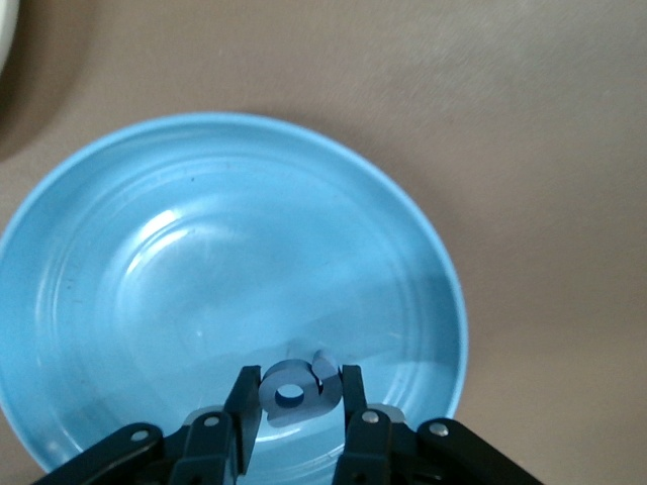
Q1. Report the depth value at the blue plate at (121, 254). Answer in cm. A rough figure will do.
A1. The depth is 17 cm.

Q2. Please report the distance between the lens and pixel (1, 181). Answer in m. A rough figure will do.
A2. Roughly 0.17 m from the viewpoint.

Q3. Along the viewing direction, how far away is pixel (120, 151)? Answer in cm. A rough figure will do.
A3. Roughly 15 cm from the viewpoint.

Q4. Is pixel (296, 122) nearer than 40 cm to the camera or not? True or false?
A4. true

